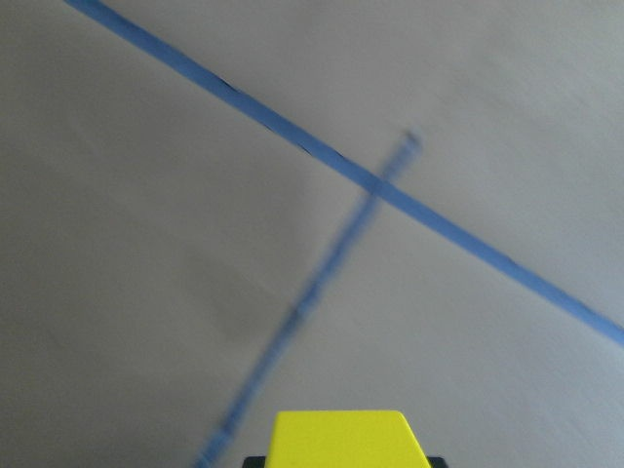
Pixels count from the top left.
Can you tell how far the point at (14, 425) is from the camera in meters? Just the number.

0.235

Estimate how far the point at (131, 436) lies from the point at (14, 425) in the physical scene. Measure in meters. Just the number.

0.060

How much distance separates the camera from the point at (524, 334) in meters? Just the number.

0.272

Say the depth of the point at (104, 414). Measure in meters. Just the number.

0.241

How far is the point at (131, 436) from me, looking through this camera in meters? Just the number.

0.244

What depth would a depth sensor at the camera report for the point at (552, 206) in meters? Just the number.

0.272

